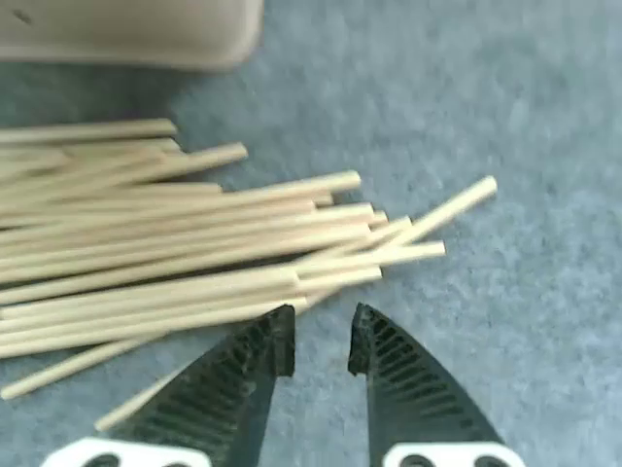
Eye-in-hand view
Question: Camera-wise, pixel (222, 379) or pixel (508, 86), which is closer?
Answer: Pixel (222, 379).

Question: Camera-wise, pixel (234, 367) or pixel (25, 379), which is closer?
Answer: Pixel (234, 367).

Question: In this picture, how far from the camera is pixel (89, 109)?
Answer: 19.7 cm.

